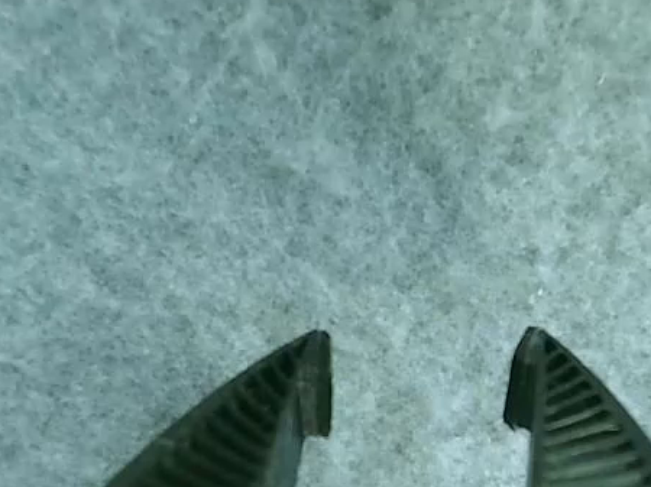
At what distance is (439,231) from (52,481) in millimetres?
99

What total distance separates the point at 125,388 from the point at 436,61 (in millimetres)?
97

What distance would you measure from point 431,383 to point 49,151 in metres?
0.10

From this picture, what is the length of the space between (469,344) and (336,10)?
79 mm

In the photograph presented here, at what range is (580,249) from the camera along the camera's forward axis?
14.4 centimetres

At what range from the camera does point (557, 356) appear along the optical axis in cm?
11.5

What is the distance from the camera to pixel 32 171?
0.14 metres

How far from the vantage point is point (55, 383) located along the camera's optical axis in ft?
0.47

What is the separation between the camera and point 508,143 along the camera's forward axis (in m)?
0.14

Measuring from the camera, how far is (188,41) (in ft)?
0.46

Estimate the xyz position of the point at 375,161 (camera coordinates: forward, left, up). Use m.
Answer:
(0.142, -0.011, 0.018)

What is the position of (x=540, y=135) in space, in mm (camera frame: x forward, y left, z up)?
(142, -48, 24)

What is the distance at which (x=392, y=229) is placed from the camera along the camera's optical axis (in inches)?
5.64

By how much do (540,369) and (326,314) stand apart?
5.0cm

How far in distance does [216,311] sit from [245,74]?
0.05m

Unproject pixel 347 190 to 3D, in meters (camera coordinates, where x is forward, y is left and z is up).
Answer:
(0.142, -0.005, 0.012)

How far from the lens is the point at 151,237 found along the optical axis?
14.2cm

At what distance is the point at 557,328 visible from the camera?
5.75 inches
